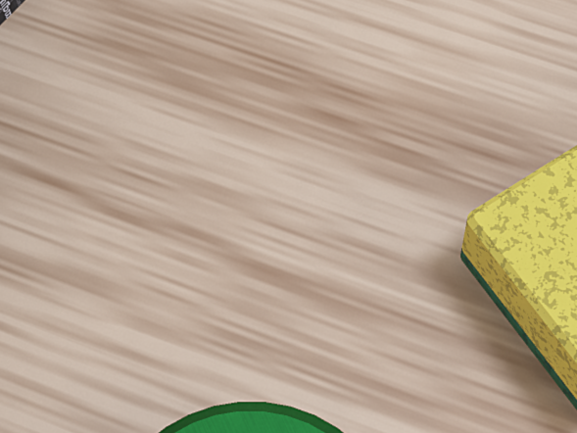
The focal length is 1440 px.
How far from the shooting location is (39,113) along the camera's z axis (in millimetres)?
486

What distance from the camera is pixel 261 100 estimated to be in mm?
485

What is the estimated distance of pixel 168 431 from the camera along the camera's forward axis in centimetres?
40.5

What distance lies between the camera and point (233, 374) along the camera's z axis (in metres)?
0.45

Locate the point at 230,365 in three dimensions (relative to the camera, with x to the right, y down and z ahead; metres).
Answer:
(-0.018, 0.046, 0.447)

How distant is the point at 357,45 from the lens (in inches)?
19.37

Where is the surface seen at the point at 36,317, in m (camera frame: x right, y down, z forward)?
(-0.080, 0.032, 0.456)

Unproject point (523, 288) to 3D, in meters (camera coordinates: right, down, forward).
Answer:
(0.069, 0.021, 0.422)

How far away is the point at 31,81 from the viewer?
19.34 inches

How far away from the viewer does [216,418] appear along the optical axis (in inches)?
15.92

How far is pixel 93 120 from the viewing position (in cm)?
48.4

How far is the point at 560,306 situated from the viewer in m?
0.42
